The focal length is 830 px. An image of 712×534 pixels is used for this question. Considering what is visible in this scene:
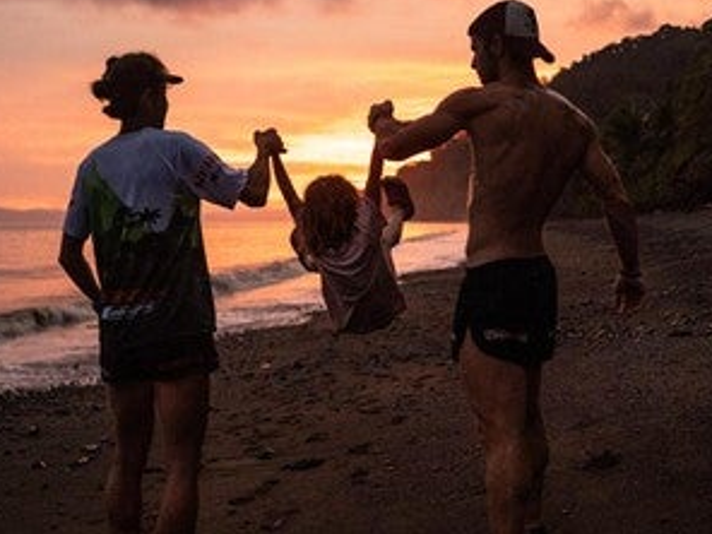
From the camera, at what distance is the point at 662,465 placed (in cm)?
487

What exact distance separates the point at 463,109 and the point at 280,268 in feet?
113

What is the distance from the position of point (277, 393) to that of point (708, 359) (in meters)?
4.76

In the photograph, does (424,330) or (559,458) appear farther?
(424,330)

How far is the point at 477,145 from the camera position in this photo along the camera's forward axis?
144 inches

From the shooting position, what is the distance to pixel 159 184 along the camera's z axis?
3726mm

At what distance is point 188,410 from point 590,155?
2.15 meters

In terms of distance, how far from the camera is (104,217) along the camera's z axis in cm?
379

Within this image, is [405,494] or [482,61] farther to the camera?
[405,494]

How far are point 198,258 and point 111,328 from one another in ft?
1.62

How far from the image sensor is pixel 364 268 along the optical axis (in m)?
4.63

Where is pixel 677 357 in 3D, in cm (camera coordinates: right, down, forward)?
(293, 82, 748)

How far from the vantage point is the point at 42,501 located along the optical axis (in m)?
6.62

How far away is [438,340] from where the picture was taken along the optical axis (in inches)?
459

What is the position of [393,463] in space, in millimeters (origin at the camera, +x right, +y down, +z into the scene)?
(278, 1436, 6086)

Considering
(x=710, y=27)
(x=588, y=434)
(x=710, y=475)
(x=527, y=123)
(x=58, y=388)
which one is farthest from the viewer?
(x=710, y=27)

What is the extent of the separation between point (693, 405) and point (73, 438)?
19.6 ft

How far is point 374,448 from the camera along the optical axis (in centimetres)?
657

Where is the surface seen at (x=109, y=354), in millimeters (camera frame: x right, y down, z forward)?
(-1099, 392, 3759)

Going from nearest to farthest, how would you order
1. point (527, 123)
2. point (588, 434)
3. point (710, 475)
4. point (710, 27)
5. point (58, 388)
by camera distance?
point (527, 123)
point (710, 475)
point (588, 434)
point (58, 388)
point (710, 27)

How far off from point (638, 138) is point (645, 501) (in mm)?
50020

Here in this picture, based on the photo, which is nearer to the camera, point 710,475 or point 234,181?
point 234,181

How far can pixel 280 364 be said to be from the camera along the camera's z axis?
11.8 meters
